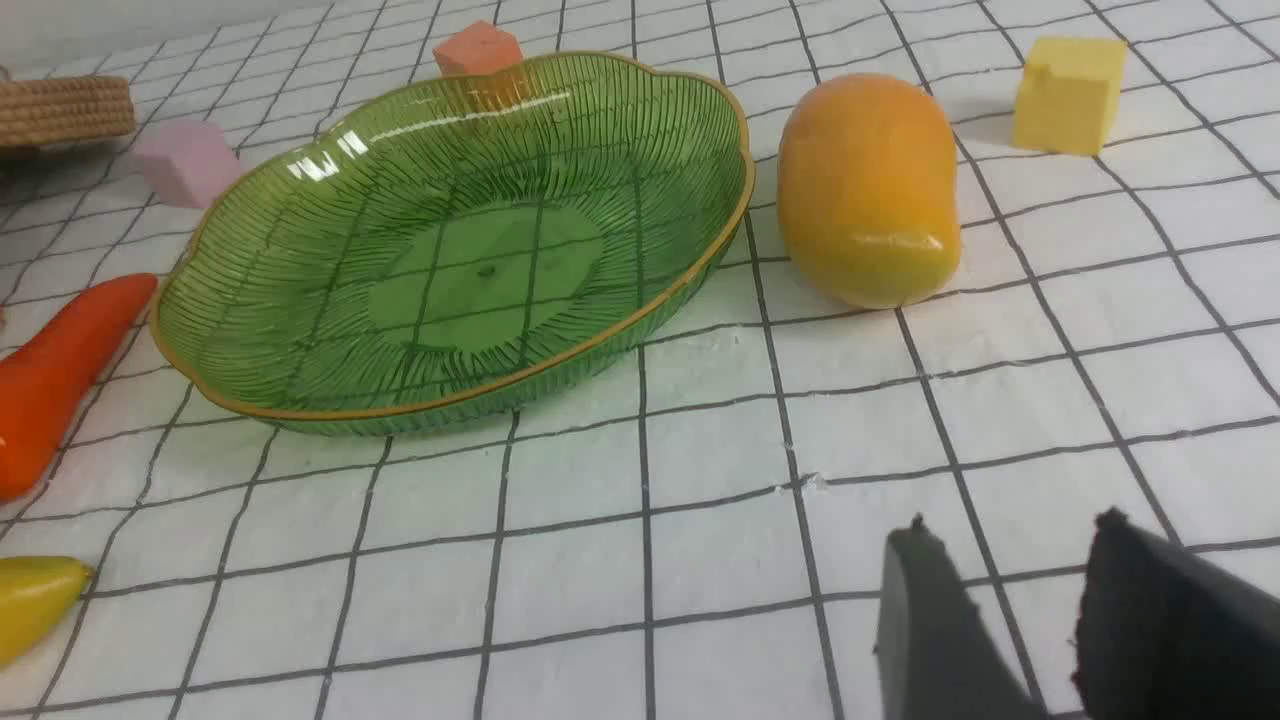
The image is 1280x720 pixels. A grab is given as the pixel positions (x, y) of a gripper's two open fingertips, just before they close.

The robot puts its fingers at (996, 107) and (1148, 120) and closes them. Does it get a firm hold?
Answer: Yes

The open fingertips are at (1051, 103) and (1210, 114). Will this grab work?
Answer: No

